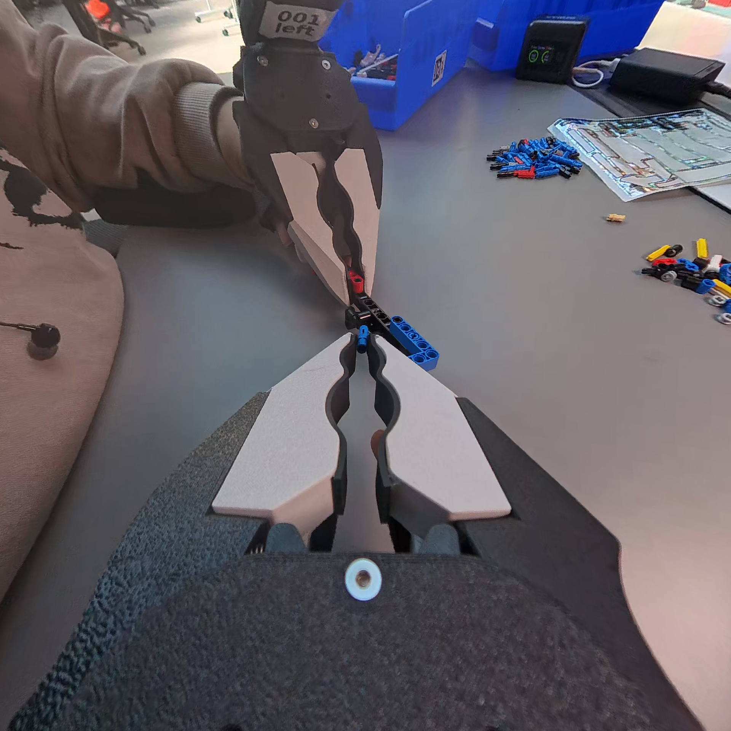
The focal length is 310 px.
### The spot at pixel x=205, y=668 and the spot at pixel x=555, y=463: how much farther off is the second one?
around 12.4 centimeters

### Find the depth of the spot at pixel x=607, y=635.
around 4.7 centimeters

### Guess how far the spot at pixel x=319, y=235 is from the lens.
around 19.5 centimeters

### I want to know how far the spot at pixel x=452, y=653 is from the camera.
around 4.2 centimeters

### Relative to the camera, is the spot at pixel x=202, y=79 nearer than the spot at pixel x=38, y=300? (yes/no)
no

